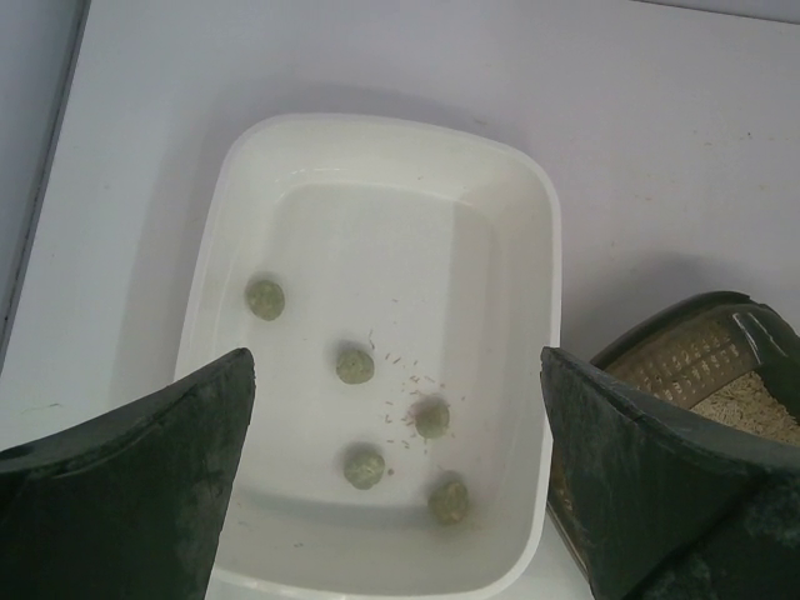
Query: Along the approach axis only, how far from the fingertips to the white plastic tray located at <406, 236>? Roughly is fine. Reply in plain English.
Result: 26 cm or so.
